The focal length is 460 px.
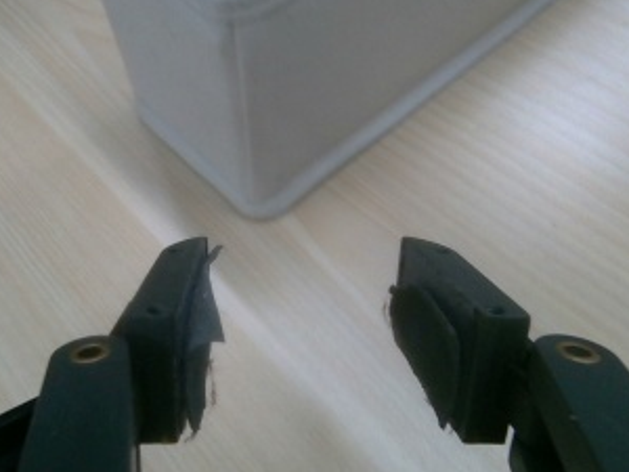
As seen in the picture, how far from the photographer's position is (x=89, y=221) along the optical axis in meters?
0.196

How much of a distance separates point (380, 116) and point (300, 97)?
0.069 meters

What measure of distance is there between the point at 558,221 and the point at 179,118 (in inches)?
6.75

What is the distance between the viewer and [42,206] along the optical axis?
19.8cm

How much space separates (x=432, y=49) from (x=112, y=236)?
17.4 cm

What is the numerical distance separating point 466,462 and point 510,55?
216mm

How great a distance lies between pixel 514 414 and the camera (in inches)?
2.93

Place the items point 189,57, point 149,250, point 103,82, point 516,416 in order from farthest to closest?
point 103,82 → point 149,250 → point 189,57 → point 516,416

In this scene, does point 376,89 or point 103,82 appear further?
point 103,82

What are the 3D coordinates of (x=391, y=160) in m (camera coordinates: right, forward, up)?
(0.036, 0.224, 0.036)

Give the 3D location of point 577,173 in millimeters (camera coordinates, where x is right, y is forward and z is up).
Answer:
(121, 226, 29)

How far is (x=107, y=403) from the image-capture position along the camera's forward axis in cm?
5.4

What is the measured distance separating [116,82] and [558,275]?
0.236 metres

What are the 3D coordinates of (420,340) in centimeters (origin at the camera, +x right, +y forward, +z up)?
(2.0, 9.0, -2.0)

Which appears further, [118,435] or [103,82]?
[103,82]

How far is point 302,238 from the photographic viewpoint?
0.198 m

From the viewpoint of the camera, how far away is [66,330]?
169 mm

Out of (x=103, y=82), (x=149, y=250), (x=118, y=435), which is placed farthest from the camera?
(x=103, y=82)

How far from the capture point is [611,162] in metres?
0.230

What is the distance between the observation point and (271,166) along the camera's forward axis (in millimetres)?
179

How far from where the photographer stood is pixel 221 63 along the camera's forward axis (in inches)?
5.40

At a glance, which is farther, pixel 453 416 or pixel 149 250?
pixel 149 250

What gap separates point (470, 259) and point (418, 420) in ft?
0.233
